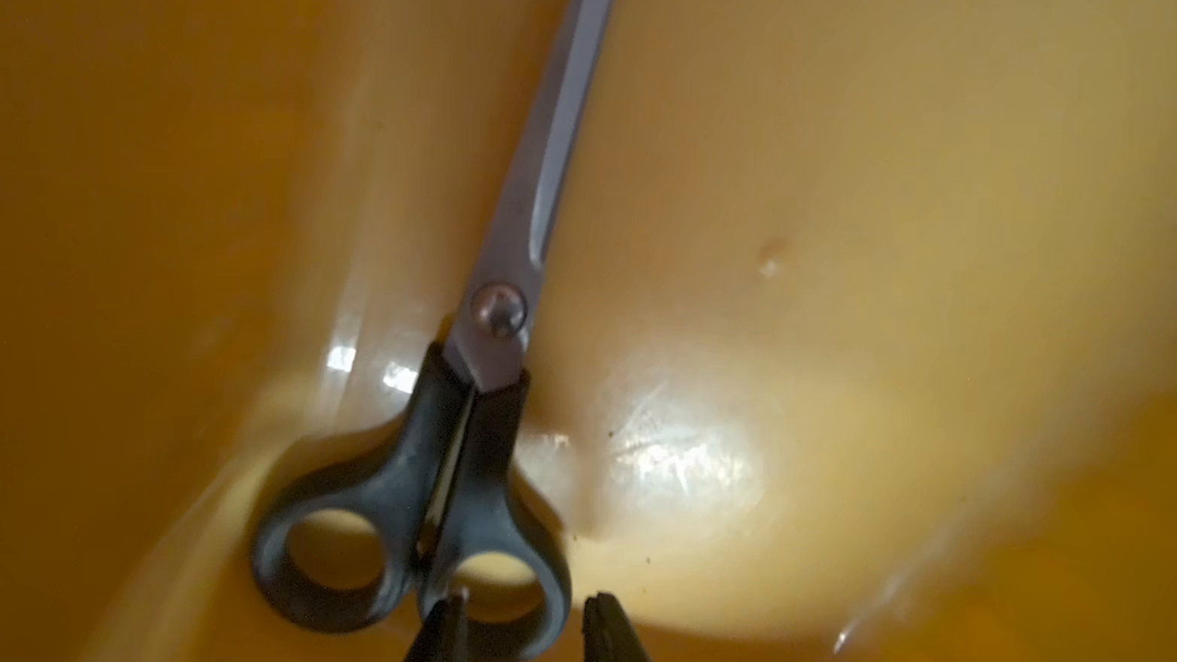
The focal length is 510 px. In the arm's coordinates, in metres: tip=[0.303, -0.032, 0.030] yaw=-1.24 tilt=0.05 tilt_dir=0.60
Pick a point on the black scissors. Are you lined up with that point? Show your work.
Black scissors: at (467, 400)
Spot straight below the gripper: (526, 568)
Offset right in the image ≈ -0.010 m
Offset up in the image ≈ 0.039 m
Image right, in the arm's axes = (cos(yaw), sin(yaw)) = (cos(-1.24), sin(-1.24)) = (0.325, -0.946)
Image up, in the arm's axes = (-sin(yaw), cos(yaw)) = (0.946, 0.325)
Move = offset right × image right + offset up × image up = -0.010 × (0.325, -0.946) + 0.039 × (0.946, 0.325) = (0.034, 0.022) m
Target = tip + move = (0.303, -0.032) + (0.034, 0.022) = (0.337, -0.010) m
Distance to move = √(0.034² + 0.022²) = 0.040 m
Lined up (within 0.02 m)? 0.040 ≥ 0.02, so no
